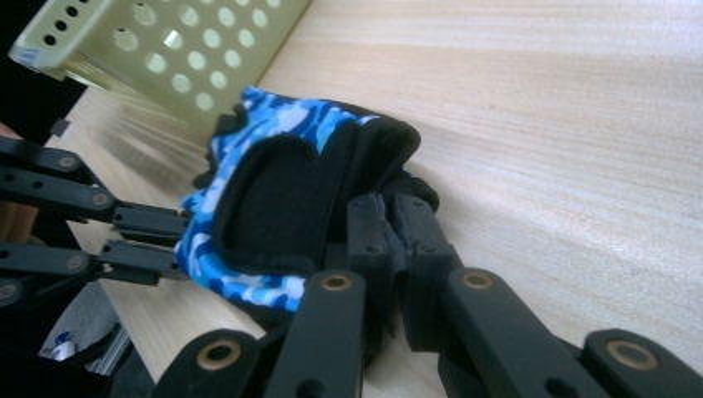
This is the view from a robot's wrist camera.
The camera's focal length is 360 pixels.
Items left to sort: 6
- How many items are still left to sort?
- There are 6 items left to sort.
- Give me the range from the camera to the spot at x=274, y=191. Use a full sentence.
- The estimated depth of the spot at x=274, y=191 from the camera is 4.7 in.
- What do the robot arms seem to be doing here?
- Handling a fabric item
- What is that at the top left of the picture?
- A pale basket with round holes
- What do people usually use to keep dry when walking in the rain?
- An umbrella or raincoat
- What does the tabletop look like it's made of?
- Light wood or wood-look laminate
